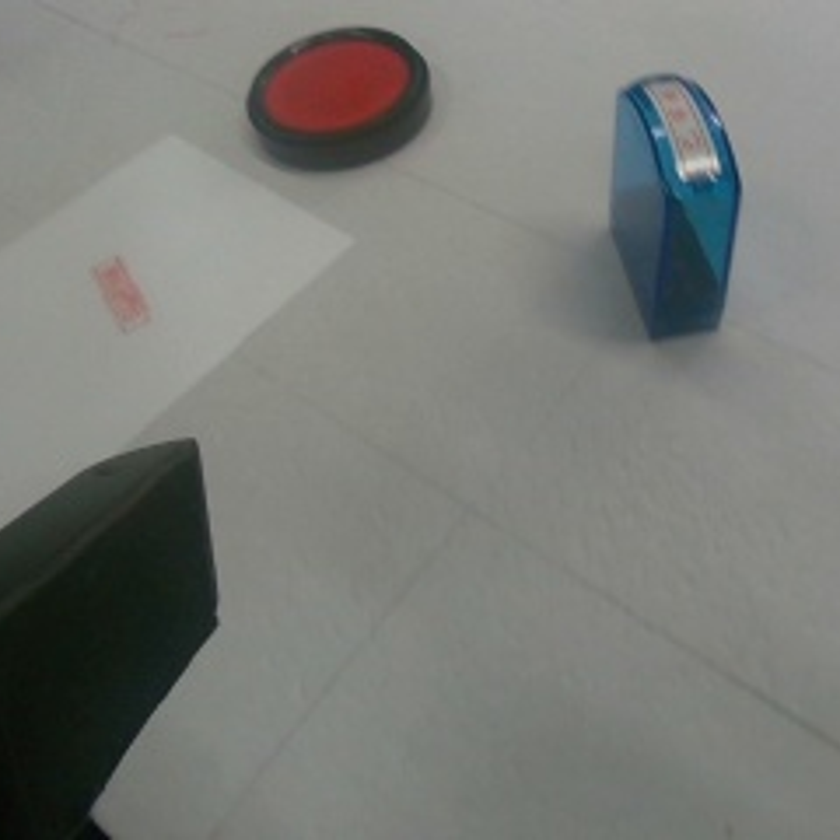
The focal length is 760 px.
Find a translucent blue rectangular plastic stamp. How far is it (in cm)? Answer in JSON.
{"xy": [673, 180], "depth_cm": 18.4}
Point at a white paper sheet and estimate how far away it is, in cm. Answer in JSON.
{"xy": [19, 376], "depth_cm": 23.8}
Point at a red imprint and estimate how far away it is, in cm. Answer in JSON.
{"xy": [117, 288], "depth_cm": 25.4}
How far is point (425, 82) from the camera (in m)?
0.28
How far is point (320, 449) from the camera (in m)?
0.21
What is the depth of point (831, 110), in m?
0.27
